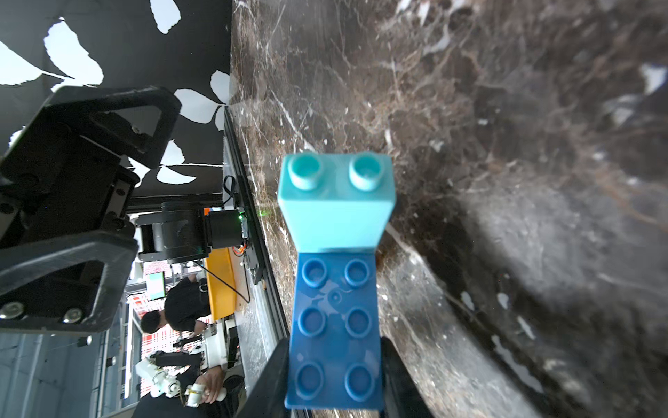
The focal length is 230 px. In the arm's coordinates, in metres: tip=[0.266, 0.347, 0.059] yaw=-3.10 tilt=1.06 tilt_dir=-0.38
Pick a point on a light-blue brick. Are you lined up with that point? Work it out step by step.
Light-blue brick: at (336, 203)
Going straight down, the gripper lands at: (411, 317)
Error right in the image ≈ 0.023 m (measured parallel to the ground, though from here the point appears left of the landing spot)
Error up in the image ≈ 0.057 m
Image right, in the arm's axes = (cos(yaw), sin(yaw)) = (cos(-3.10), sin(-3.10)) = (-0.999, -0.042)
Image up, in the arm's axes = (-sin(yaw), cos(yaw)) = (0.042, -0.999)
Move = error right × image right + error up × image up = 0.023 × (-0.999, -0.042) + 0.057 × (0.042, -0.999) = (-0.021, -0.058) m
Goal = tip + move = (0.266, 0.347) + (-0.021, -0.058) = (0.245, 0.289) m
Distance to move = √((-0.021)² + (-0.058)²) = 0.062 m
Lined up (within 0.02 m)? 0.062 ≥ 0.02, so no
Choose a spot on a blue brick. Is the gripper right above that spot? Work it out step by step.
Blue brick: at (334, 326)
Going straight down, the gripper lands at: (411, 317)
Error right in the image ≈ 0.011 m (measured parallel to the ground, though from here the point appears left of the landing spot)
Error up in the image ≈ 0.016 m (measured parallel to the ground, though from here the point appears below the landing spot)
Image right, in the arm's axes = (cos(yaw), sin(yaw)) = (cos(-3.10), sin(-3.10)) = (-0.999, -0.042)
Image up, in the arm's axes = (-sin(yaw), cos(yaw)) = (0.042, -0.999)
Move = error right × image right + error up × image up = 0.011 × (-0.999, -0.042) + 0.016 × (0.042, -0.999) = (-0.010, -0.016) m
Goal = tip + move = (0.266, 0.347) + (-0.010, -0.016) = (0.256, 0.331) m
Distance to move = √((-0.010)² + (-0.016)²) = 0.019 m
Lined up (within 0.02 m)? 0.019 < 0.02, so yes
